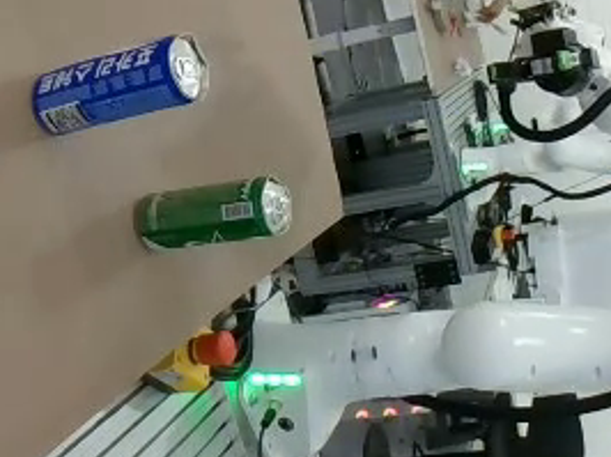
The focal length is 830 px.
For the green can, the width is 51 mm.
